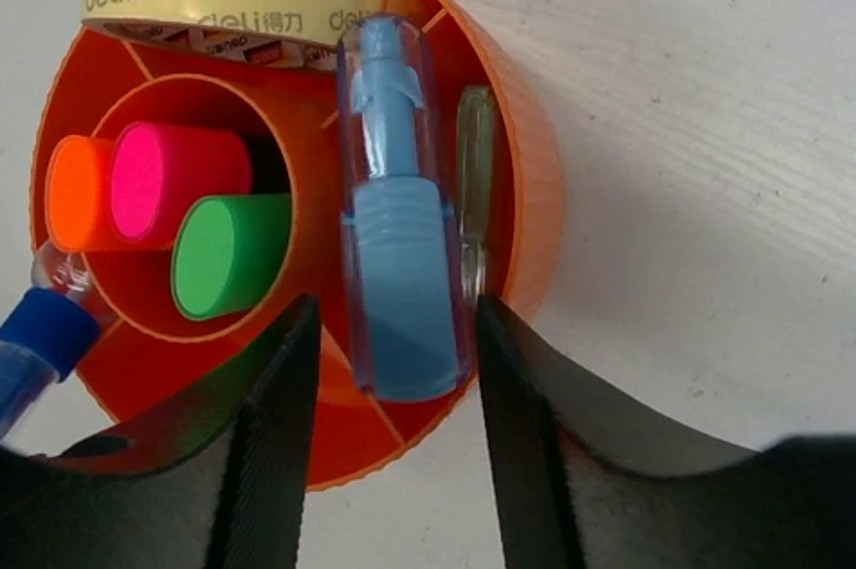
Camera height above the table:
9.9 inches
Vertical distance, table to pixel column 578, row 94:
0.0 inches
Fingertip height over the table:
4.4 inches
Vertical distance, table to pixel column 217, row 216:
5.2 inches
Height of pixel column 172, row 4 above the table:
5.0 inches
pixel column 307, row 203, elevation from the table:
4.5 inches
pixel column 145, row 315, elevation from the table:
4.6 inches
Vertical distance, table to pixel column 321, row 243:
4.3 inches
